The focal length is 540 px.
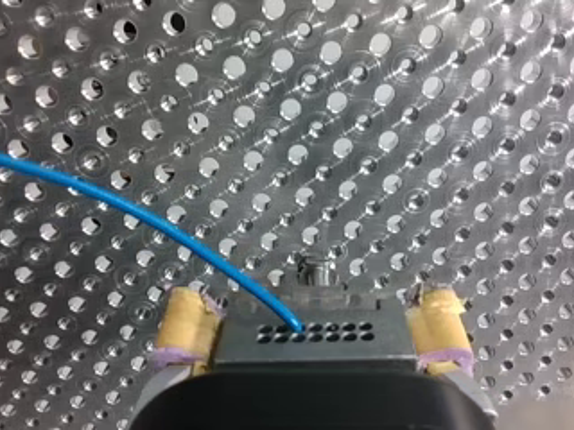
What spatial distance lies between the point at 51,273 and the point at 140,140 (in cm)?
8.3

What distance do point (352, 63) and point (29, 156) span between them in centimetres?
14.4

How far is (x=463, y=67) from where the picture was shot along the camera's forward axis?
219 mm

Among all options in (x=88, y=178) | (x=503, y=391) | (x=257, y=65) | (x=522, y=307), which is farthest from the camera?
(x=503, y=391)

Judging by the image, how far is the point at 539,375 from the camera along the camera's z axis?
282mm

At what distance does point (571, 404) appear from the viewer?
28.9 cm

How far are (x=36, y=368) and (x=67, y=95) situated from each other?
5.77 inches

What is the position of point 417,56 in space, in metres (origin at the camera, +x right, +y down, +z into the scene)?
(0.052, -0.064, 0.218)

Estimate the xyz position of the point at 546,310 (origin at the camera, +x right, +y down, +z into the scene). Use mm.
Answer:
(130, 48, 266)

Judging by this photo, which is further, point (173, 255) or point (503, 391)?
point (503, 391)

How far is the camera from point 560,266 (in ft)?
0.842

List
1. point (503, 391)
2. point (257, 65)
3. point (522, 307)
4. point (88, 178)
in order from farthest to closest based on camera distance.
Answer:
1. point (503, 391)
2. point (522, 307)
3. point (88, 178)
4. point (257, 65)

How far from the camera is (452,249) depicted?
0.831 ft

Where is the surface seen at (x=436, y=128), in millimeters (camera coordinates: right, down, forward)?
(64, -37, 230)

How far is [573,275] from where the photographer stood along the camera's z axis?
0.848ft

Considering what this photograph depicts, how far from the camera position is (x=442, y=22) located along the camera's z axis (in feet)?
0.698

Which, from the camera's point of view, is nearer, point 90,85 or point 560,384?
point 90,85

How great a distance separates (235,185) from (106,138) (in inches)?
2.30

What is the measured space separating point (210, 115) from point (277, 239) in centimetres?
6.4

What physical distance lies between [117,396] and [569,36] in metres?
0.276

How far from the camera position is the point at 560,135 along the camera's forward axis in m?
0.232

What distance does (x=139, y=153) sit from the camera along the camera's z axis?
0.241 metres

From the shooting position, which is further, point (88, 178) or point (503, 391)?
point (503, 391)
